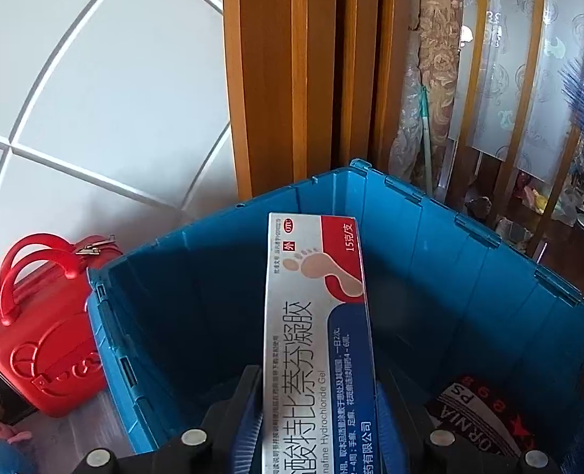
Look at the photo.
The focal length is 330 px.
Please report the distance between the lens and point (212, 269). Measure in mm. ~416 millimeters.
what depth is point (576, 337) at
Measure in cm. ~25.0 centimeters.
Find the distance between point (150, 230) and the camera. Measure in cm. ~69.5 centimeters.
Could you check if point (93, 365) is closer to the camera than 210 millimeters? No.
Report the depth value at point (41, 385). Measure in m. ~0.379 meters.
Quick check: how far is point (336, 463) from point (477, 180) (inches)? ~62.0 inches.
